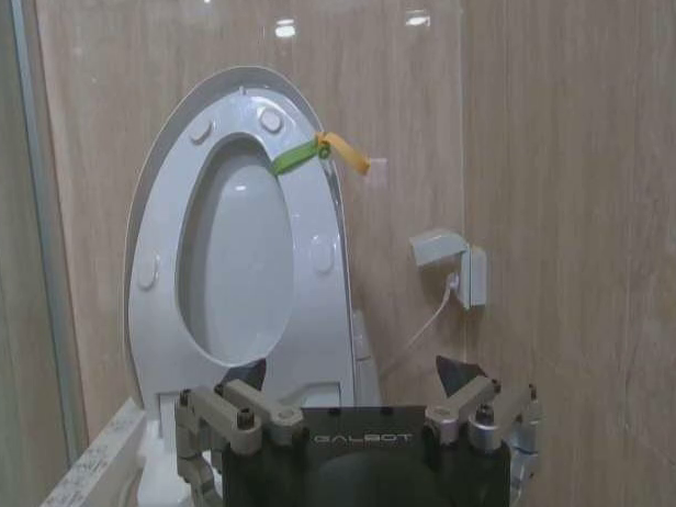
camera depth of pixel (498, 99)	27.1 inches
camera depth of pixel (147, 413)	24.2 inches
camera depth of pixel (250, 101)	25.1 inches
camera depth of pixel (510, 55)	24.9 inches
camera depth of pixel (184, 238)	24.0 inches
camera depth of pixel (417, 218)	36.2 inches
